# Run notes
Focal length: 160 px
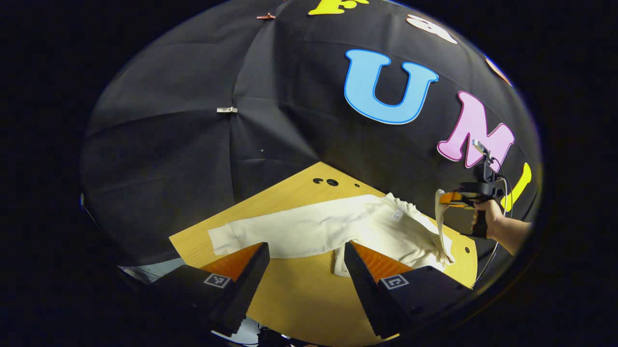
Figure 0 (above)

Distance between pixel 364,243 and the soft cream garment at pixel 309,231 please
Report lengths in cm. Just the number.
17.1
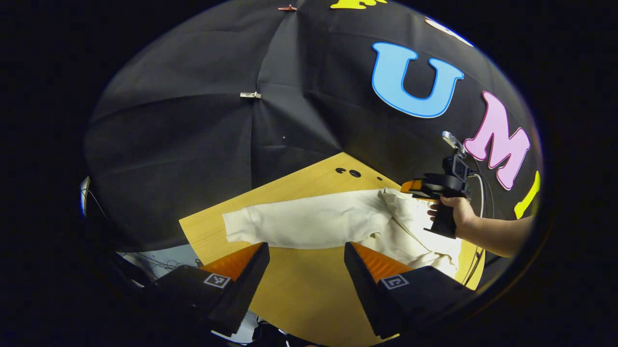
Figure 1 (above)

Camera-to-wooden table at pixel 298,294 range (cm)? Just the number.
22.0
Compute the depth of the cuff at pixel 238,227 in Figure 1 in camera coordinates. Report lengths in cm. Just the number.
31.1
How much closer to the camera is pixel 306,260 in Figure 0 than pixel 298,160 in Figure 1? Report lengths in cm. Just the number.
50.4
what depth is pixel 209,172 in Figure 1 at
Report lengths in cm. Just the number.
64.2
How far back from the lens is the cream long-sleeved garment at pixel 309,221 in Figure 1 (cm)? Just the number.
38.1
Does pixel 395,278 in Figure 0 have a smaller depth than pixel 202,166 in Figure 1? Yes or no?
Yes
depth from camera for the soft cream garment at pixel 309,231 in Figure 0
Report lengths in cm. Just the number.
40.9
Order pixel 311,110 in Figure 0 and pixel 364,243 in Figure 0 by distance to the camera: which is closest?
pixel 364,243 in Figure 0
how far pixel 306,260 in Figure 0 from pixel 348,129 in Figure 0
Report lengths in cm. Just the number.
55.2
